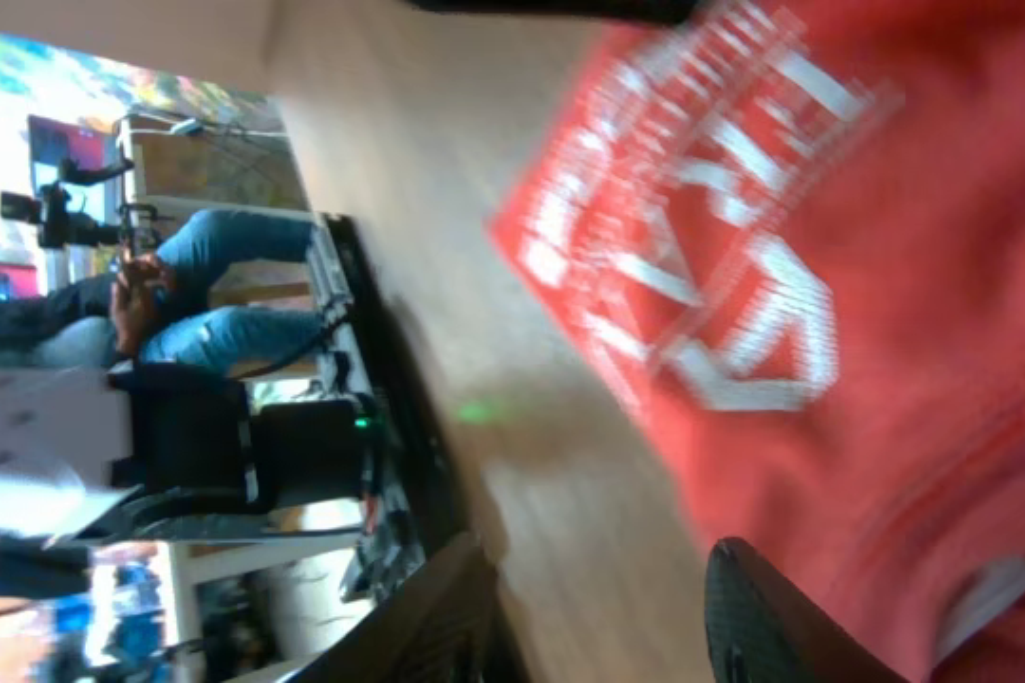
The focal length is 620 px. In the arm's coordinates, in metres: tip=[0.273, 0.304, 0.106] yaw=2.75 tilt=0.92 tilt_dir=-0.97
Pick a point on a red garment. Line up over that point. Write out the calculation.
Red garment: at (853, 226)
Going straight down, the gripper lands at: (791, 506)
Gap right in the picture ~ 0.015 m
Gap up in the picture ~ 0.058 m
Picture right, in the arm's axes = (cos(yaw), sin(yaw)) = (cos(2.75), sin(2.75)) = (-0.924, 0.382)
Picture up, in the arm's axes = (-sin(yaw), cos(yaw)) = (-0.382, -0.924)
Move = gap right * picture right + gap up * picture up = 0.015 * (-0.924, 0.382) + 0.058 * (-0.382, -0.924) = (-0.036, -0.048) m
Goal = tip + move = (0.273, 0.304) + (-0.036, -0.048) = (0.237, 0.256) m
Length of the move = sqrt((-0.036)**2 + (-0.048)**2) = 0.060 m
Lined up already (within 0.02 m)? 0.060 >= 0.02, so no
